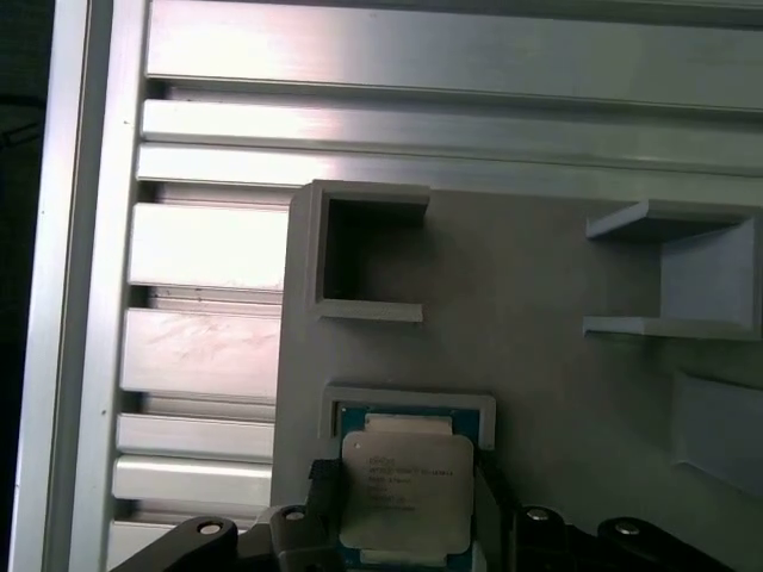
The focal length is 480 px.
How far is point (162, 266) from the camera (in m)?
0.18
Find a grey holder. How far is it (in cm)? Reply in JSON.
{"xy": [706, 244], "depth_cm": 14.5}
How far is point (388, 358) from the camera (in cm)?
16.9
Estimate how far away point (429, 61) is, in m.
0.18
